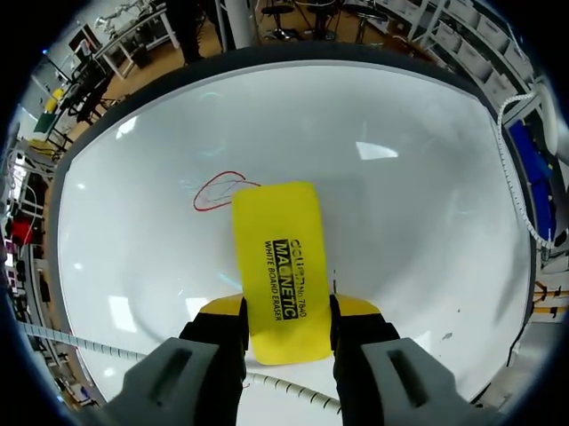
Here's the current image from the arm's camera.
- range to the eraser located at 280,267 (millimeters): 95
- required jaw opening for the eraser located at 280,267 (millimeters): 45
